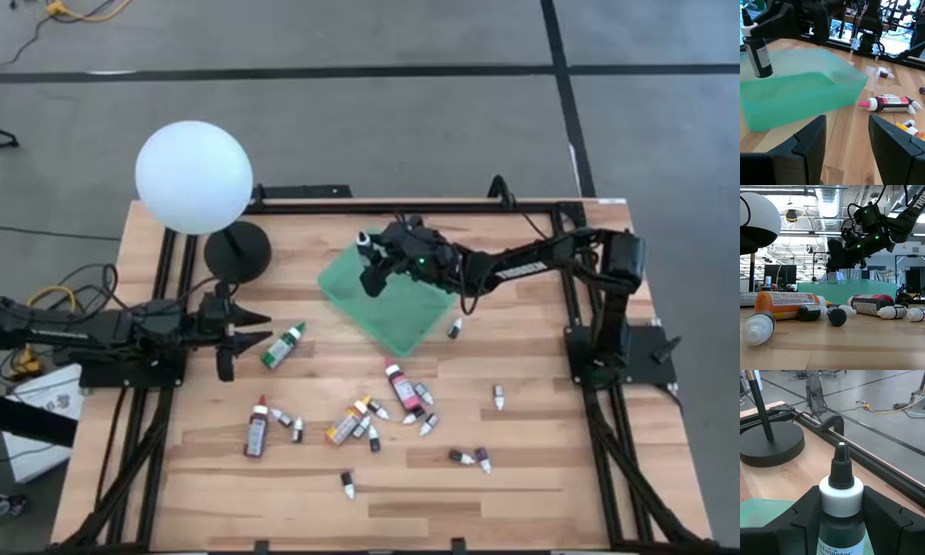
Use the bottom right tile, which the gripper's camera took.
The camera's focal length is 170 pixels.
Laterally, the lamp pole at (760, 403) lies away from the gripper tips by 14 cm left.
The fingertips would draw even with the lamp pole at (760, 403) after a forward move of 25 cm.
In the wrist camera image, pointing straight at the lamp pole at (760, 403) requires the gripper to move up.
